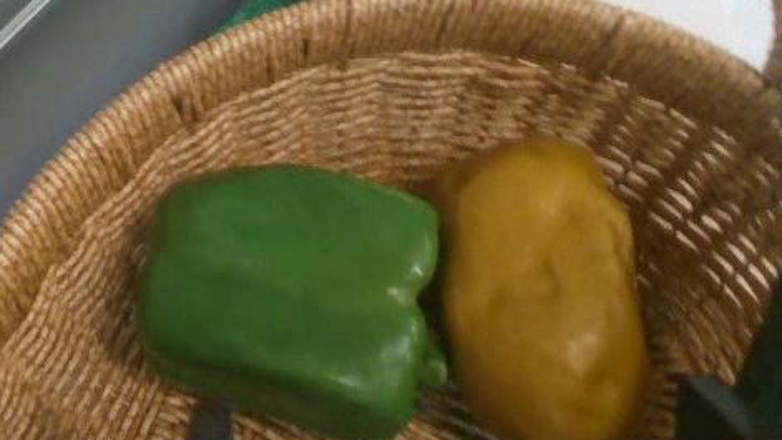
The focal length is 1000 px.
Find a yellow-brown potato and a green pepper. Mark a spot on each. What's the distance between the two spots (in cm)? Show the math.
Yellow-brown potato: pixel (543, 294), depth ~ 26.6 cm
Green pepper: pixel (289, 294), depth ~ 25.4 cm
Gap in the image plane ~ 6.7 cm
Depth gap = 26.6 - 25.4 = 1.2 cm
Distance = sqrt(gap in the image plane**2 + depth gap**2) = sqrt(6.7**2 + 1.2**2) = 6.8 cm
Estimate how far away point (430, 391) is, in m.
0.306
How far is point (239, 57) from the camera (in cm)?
28.1
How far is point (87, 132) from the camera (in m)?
0.266
